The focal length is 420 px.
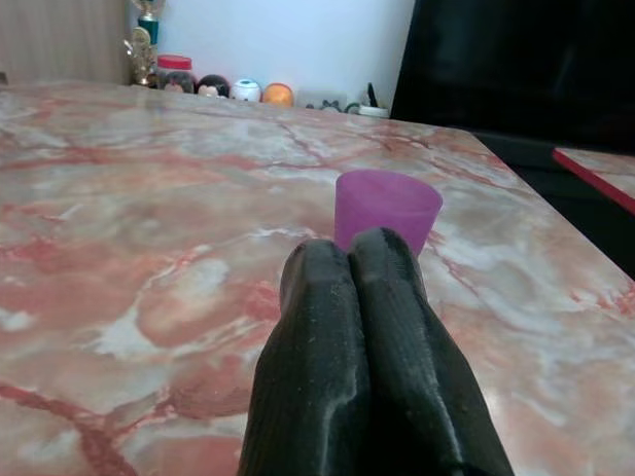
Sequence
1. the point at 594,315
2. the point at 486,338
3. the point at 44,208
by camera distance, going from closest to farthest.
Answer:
the point at 486,338, the point at 594,315, the point at 44,208

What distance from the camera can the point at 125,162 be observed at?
494 millimetres

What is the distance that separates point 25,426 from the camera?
20.0 centimetres

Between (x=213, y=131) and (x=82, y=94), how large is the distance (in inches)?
12.01

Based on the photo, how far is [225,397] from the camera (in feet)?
0.748

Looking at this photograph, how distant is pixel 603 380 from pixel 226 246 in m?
0.295

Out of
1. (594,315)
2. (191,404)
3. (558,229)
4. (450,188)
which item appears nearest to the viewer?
(191,404)

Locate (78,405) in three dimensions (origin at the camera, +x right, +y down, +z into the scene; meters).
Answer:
(-0.123, 0.086, 0.212)

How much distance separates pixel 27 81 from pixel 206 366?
0.800 metres

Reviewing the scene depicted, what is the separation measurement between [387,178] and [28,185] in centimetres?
35.9

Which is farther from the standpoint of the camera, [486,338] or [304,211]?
[304,211]

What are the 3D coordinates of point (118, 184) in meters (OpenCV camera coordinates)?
(-0.211, -0.057, 0.439)

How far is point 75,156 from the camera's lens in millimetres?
491

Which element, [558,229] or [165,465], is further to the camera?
[558,229]

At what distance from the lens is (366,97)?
1.384 metres

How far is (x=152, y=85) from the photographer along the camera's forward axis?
1.279 meters

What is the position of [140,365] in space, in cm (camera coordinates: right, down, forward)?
(-10.2, 7.4, 23.9)

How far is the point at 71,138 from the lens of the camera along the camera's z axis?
0.544 metres

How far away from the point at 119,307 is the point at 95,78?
1084mm

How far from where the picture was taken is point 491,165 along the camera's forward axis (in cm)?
68.0

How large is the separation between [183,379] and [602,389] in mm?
264

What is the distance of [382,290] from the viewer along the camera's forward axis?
0.072 meters

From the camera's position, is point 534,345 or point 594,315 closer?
point 534,345
